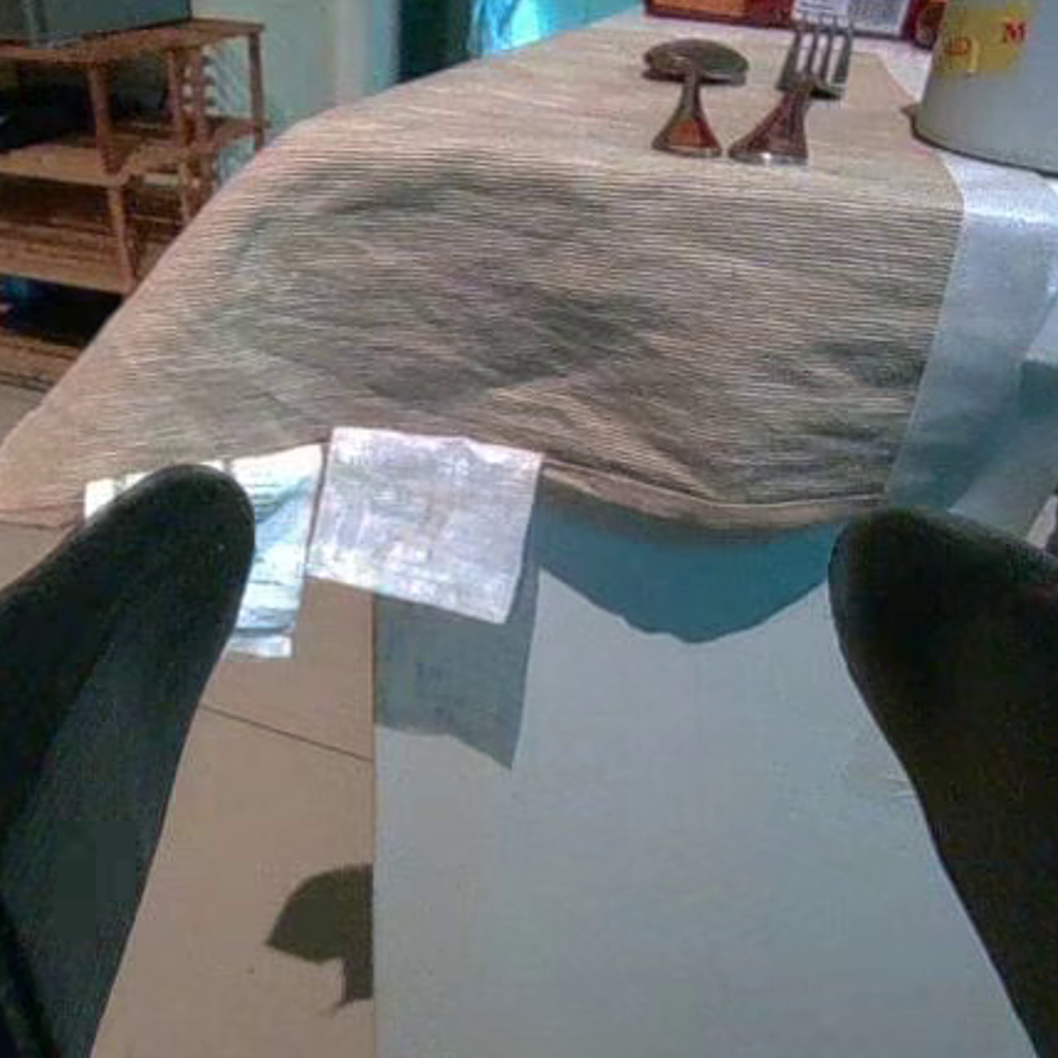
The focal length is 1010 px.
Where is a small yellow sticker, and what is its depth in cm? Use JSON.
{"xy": [982, 43], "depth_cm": 27.9}
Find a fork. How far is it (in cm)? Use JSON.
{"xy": [807, 80], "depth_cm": 37.7}
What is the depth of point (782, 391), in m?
0.27
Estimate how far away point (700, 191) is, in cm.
25.8
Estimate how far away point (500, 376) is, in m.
0.30
